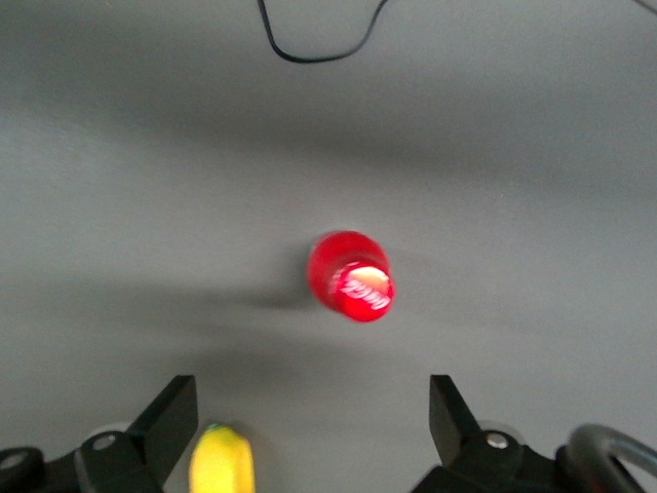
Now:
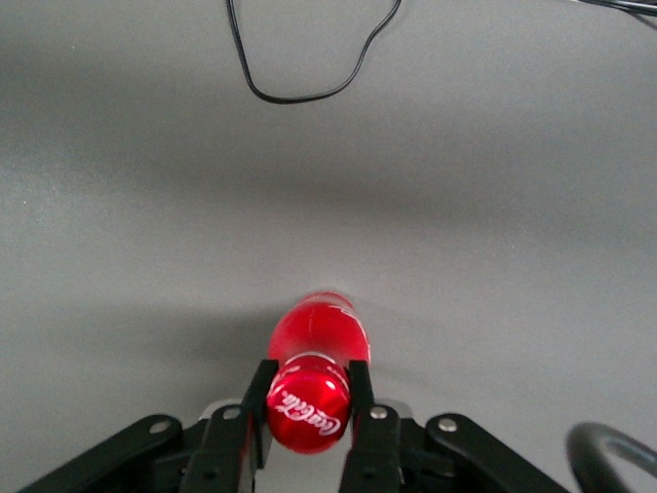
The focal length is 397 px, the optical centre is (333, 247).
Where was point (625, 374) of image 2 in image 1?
[590, 305]
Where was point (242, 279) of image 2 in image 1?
[266, 221]
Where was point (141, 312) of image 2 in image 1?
[177, 249]
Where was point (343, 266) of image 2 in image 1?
[354, 210]
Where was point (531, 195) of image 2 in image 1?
[519, 151]
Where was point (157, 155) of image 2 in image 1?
[188, 108]
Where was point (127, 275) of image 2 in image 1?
[164, 216]
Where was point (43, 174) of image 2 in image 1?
[85, 123]
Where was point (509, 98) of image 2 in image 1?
[504, 62]
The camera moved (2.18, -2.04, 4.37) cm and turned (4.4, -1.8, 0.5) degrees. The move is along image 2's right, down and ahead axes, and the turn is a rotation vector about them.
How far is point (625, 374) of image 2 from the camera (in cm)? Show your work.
In image 1: (590, 305)
Lens distortion: small
Without the rotation = (590, 305) rotated by (-4.4, 1.8, -0.5) degrees = (613, 336)
Shift in y = 336 − 374 = -38 px
Pixels from centre = 336 − 247 = 89 px
Depth = (focal length × move down − pixels from centre × move ahead) / shift = (397 × (-2.04) − 89 × 4.37) / (-38) = (-809.88 − 388.93) / (-38) = -1198.81 / (-38) = 31.5 cm
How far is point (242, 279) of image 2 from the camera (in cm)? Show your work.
In image 1: (266, 221)
Lens distortion: small
Without the rotation = (266, 221) rotated by (-4.4, 1.8, -0.5) degrees = (279, 252)
Shift in x = 279 − 242 = 37 px
Pixels from centre = 279 − 333 = -54 px
Depth = (focal length × move right − pixels from centre × move ahead) / shift = (397 × 2.18 − (-54) × 4.37) / 37 = (865.46 − (-235.98)) / 37 = 1101.44 / 37 = 29.8 cm
